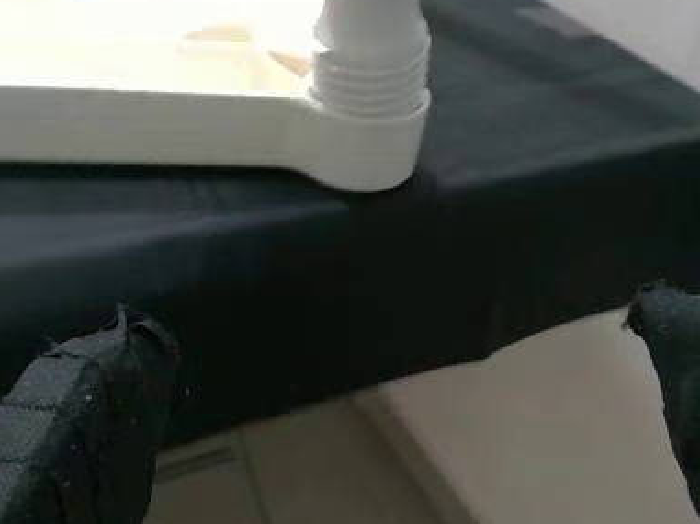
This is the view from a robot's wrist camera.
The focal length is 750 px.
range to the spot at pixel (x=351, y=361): 0.31 m
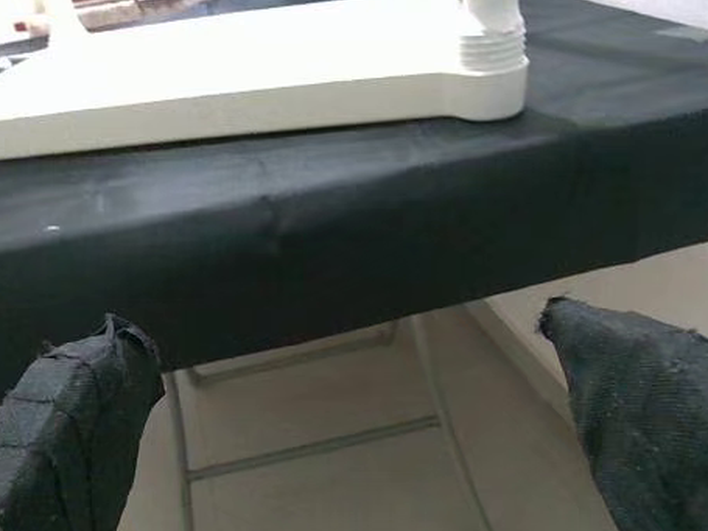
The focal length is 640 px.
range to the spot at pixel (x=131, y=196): 0.42 m
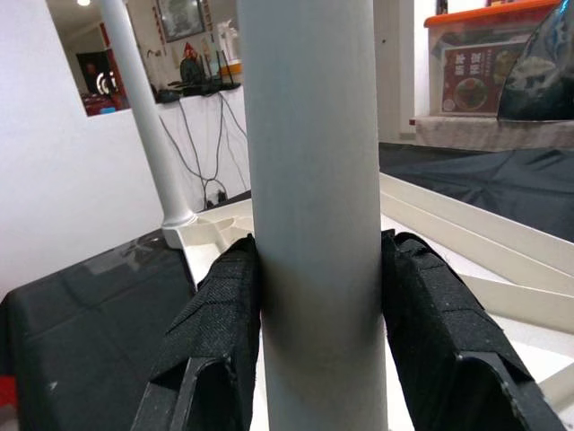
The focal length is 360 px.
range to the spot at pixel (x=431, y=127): 1.07 m
